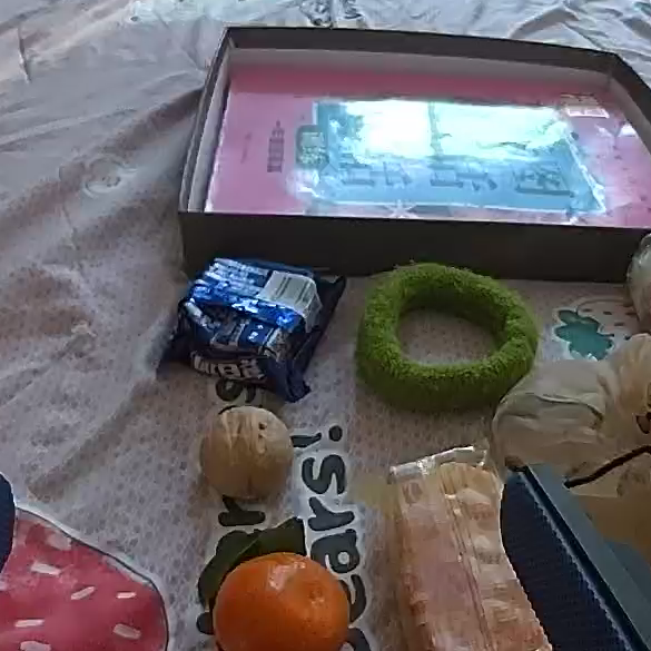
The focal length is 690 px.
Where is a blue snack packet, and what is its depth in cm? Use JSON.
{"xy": [248, 318], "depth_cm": 27.0}
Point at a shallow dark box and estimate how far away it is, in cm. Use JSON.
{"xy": [334, 243], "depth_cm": 31.4}
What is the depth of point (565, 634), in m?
0.083
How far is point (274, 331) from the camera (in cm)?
26.4
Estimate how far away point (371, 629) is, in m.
0.188
